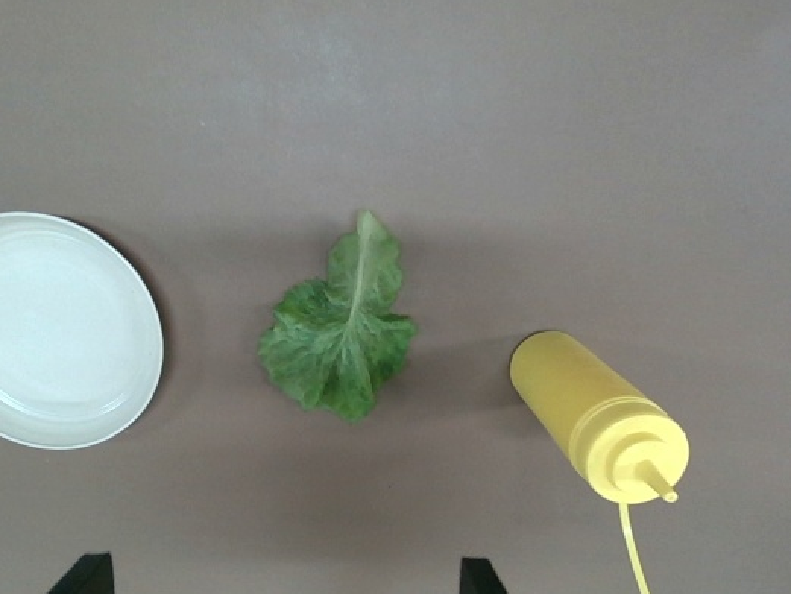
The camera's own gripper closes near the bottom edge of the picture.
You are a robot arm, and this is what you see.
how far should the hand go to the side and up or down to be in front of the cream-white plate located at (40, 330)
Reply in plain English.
22.9 cm left and 4.5 cm up.
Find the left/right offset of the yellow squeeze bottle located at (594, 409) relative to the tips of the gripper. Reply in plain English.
Around 17.3 cm right.
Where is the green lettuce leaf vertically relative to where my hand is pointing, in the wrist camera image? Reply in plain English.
Roughly 3.9 cm up.
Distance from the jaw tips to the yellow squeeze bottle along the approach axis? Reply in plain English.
About 19.3 cm.
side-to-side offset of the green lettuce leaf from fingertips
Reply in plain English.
That's 2.0 cm right.
